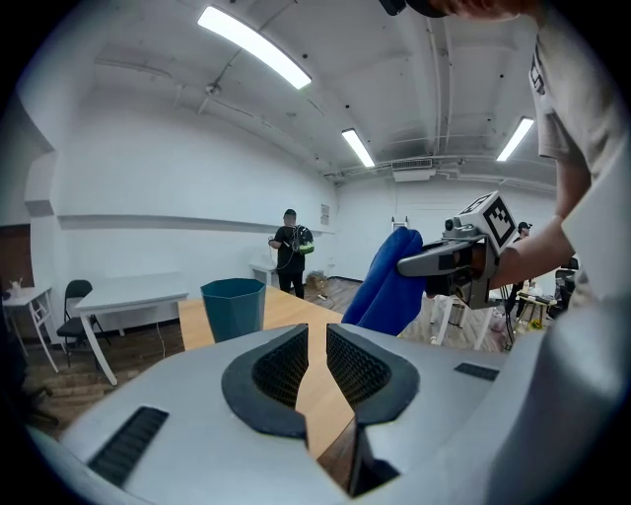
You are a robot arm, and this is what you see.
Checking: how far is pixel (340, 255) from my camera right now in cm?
477 cm
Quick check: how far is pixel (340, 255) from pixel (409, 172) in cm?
306 cm
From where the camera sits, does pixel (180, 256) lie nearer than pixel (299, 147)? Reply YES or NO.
YES
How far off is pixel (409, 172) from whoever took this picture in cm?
288 cm
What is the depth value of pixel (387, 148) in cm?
296 cm
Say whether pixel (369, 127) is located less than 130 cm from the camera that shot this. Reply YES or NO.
NO
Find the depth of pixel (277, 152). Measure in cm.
273 cm
